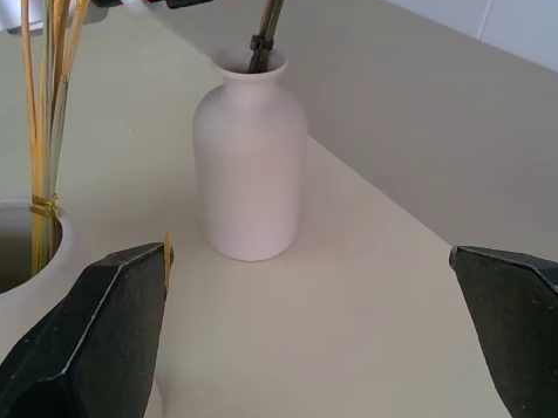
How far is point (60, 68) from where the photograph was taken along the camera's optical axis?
0.482 feet

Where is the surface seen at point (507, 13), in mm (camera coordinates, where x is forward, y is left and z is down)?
(641, -316, -271)

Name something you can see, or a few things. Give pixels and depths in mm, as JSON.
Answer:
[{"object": "narrow-necked vase", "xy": [251, 166], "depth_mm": 287}]

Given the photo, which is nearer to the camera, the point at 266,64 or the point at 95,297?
the point at 95,297

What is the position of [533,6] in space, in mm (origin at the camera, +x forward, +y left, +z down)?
(608, -335, -267)

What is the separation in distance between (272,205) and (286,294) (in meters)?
0.063

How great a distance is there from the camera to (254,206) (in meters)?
0.307

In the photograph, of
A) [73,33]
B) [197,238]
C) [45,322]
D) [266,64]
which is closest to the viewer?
[45,322]

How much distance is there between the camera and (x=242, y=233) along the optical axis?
32.3cm

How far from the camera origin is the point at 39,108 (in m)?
0.152

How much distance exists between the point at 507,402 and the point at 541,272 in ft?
0.086

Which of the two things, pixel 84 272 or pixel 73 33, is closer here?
pixel 84 272

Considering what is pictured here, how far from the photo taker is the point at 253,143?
0.915 ft

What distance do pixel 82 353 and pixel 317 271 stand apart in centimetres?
28.4

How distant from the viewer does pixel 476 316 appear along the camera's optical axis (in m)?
0.095

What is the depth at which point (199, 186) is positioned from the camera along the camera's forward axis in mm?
323

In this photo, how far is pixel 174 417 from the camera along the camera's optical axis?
248mm

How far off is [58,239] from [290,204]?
177 mm
